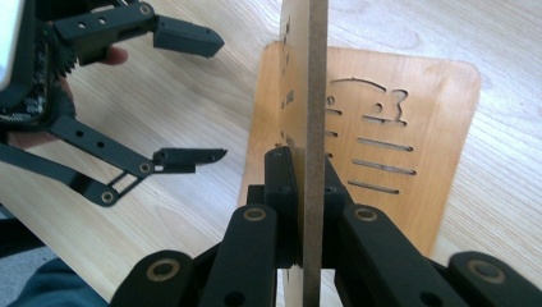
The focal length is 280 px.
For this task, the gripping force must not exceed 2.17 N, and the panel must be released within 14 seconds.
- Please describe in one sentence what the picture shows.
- A black gripper holds a thin wooden panel upright above a table on which a wooden board with cut-out slots lies, while a second black gripper is held by a hand at the left.
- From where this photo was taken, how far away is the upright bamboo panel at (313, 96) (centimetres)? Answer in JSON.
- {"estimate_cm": 6.5}
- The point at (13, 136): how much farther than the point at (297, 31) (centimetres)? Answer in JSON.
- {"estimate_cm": 4.5}
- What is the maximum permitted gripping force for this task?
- 2.17 N
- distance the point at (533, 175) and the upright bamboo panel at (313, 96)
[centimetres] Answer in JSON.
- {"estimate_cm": 18.7}
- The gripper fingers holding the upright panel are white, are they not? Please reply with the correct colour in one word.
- Black
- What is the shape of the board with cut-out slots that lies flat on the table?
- Rectangular with rounded corners
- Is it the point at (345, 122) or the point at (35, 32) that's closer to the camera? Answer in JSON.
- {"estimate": "point at (35, 32)"}
